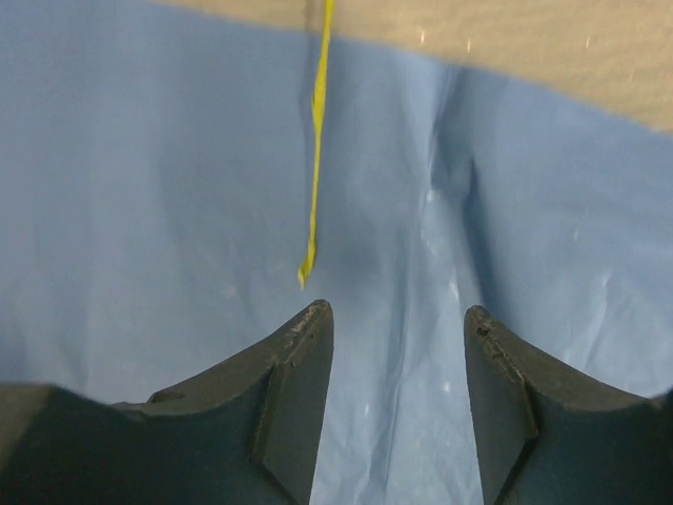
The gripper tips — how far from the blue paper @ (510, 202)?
roughly 6.5 cm
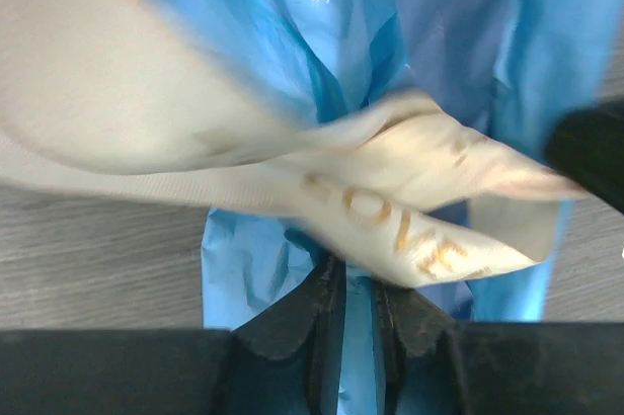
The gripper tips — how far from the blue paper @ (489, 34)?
roughly 8.5 cm
